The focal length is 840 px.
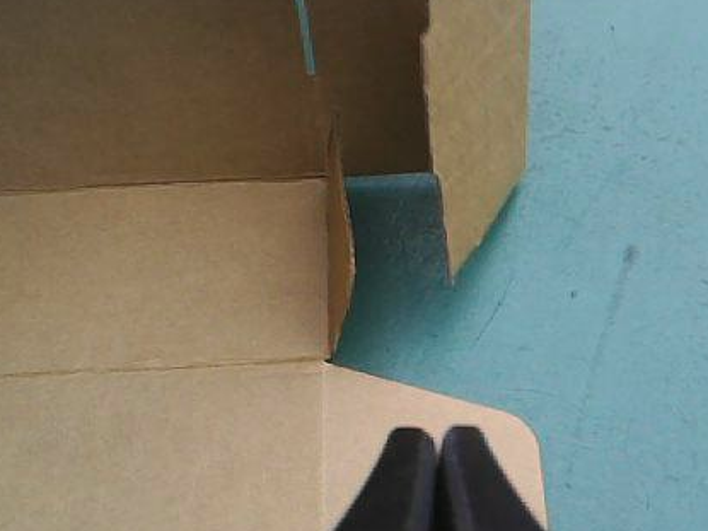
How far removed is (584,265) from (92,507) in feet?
0.842

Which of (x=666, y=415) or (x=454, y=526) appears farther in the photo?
(x=666, y=415)

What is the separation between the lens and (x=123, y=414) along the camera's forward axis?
400mm

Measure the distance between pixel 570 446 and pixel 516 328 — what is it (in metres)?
0.062

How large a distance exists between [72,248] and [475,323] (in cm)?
20.5

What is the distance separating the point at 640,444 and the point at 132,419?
234 mm

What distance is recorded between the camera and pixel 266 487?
0.381 m

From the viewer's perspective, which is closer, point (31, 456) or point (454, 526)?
point (454, 526)

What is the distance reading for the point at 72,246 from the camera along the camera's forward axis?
1.434 feet

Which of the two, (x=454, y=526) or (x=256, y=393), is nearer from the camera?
(x=454, y=526)

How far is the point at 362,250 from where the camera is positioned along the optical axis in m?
0.432

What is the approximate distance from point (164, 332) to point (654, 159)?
0.880 ft

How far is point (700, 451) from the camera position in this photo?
0.378 m

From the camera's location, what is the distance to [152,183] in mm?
447

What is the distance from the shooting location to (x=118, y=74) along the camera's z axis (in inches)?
14.10

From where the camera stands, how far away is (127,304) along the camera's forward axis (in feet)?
1.386

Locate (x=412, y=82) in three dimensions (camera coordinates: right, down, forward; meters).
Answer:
(0.026, -0.082, 0.377)

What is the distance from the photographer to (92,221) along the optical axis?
1.451 ft

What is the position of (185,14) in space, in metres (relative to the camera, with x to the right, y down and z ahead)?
(-0.063, -0.095, 0.326)

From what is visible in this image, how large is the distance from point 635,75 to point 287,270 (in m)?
0.225

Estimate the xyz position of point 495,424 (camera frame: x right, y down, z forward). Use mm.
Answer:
(66, 74, 388)
